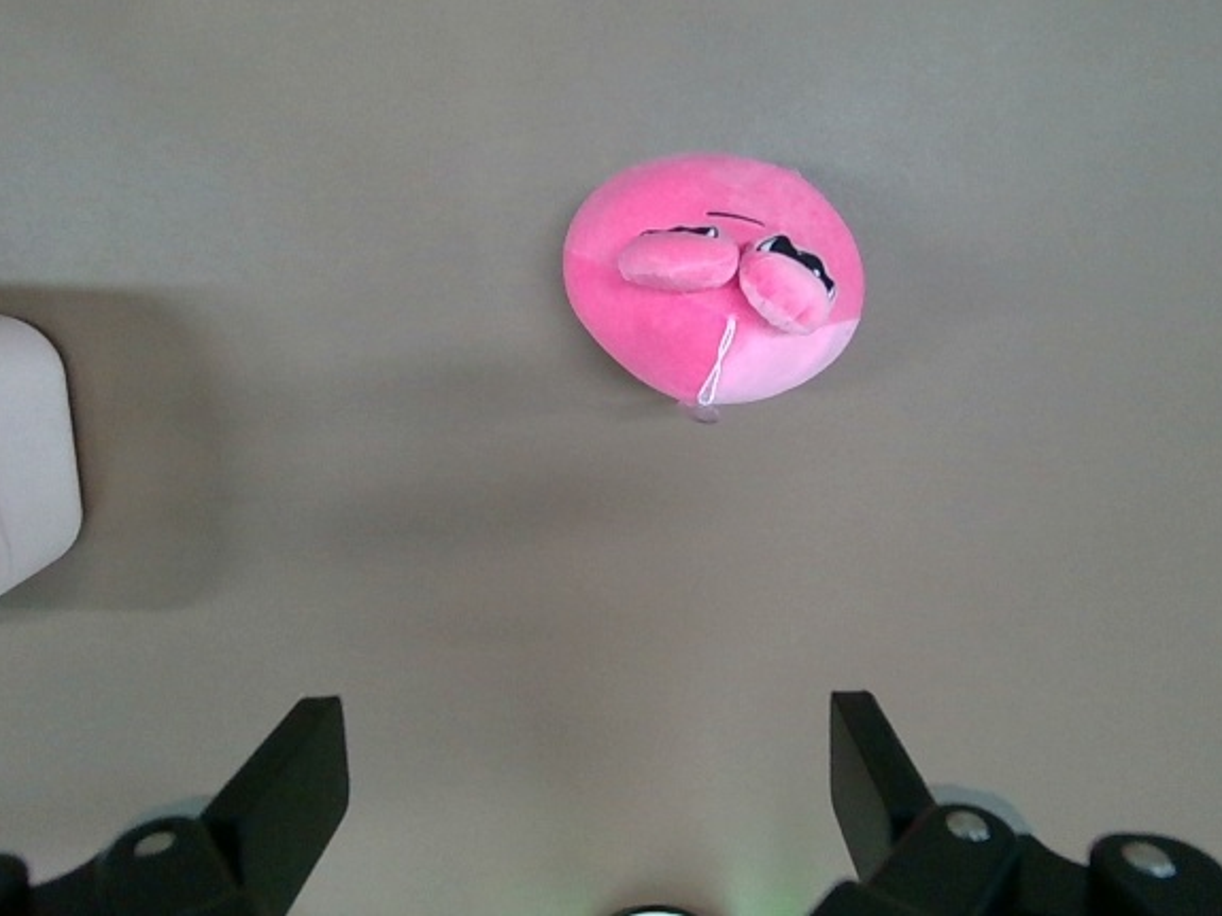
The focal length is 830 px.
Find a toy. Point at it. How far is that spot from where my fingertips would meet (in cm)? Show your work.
Where the fingertips would meet: at (588, 708), depth ≈ 16.4 cm
Toy: at (710, 268), depth ≈ 41.4 cm
Forward = object depth − fingertip depth = 41.4 − 16.4 = 25.0 cm
Right of the fingertips ≈ 4.5 cm
Down from the fingertips ≈ -13.0 cm
Total distance = √(forward² + right² + down²) = √(25.0² + 4.5² + (-13.0)²) = 28.5 cm
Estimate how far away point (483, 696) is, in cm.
67.3
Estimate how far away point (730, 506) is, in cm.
63.2
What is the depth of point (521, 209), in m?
0.591
